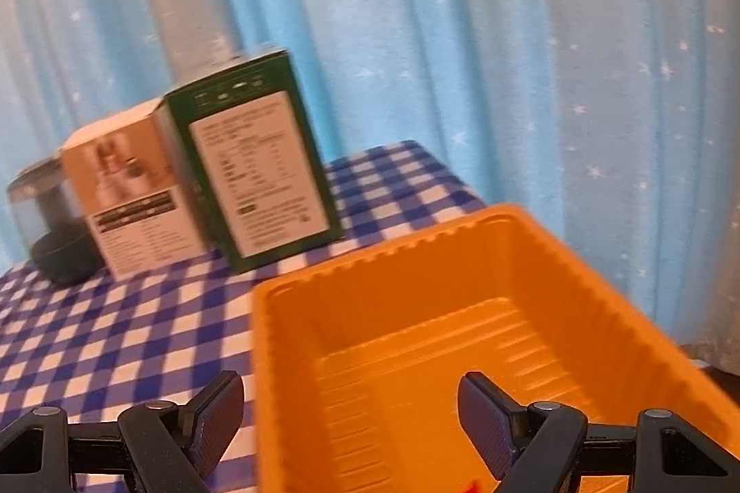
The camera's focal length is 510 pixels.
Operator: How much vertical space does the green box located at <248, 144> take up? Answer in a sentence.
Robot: In this pose, the height of the green box located at <248, 144> is 19 cm.
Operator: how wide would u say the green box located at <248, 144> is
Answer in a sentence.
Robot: Width-wise, the green box located at <248, 144> comes in at 13 cm.
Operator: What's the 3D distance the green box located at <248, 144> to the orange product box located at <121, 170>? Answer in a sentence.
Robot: As the crow flies, the green box located at <248, 144> to the orange product box located at <121, 170> is 18 cm.
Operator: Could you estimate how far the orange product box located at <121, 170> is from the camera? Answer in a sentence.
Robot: The camera sees the orange product box located at <121, 170> at a depth of 54 cm.
